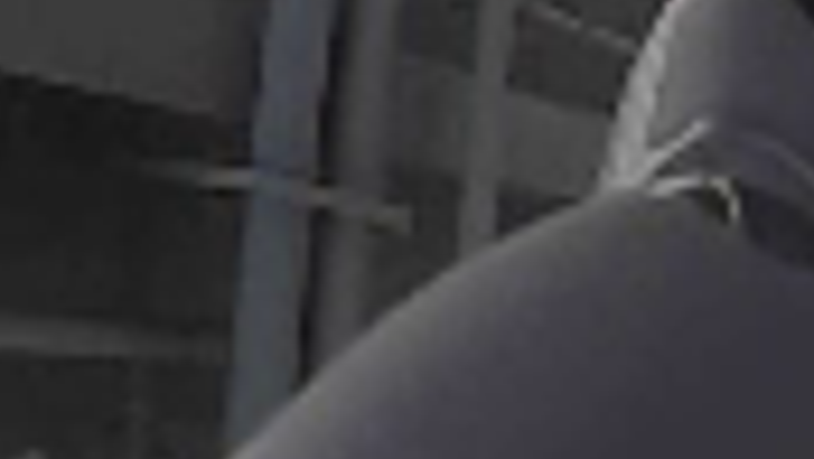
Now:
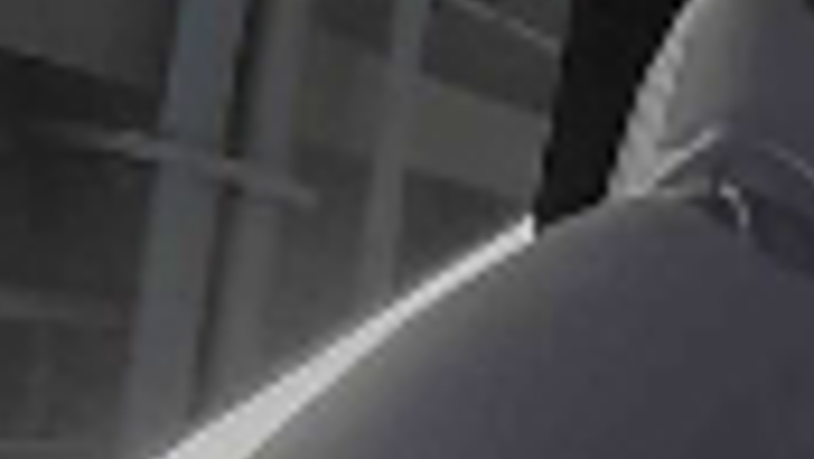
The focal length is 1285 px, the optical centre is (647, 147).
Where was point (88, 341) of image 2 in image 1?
[187, 377]
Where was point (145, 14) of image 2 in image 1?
[229, 47]
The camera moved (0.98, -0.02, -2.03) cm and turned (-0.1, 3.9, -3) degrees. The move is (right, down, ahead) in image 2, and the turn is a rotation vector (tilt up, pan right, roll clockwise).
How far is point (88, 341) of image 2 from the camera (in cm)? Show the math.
Match in image 1: (187, 377)
Lens distortion: too large to triangulate
Depth by eye: about 247.3 cm
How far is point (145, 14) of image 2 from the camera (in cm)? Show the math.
Match in image 1: (229, 47)
Lens distortion: too large to triangulate
Depth by eye: about 242.0 cm
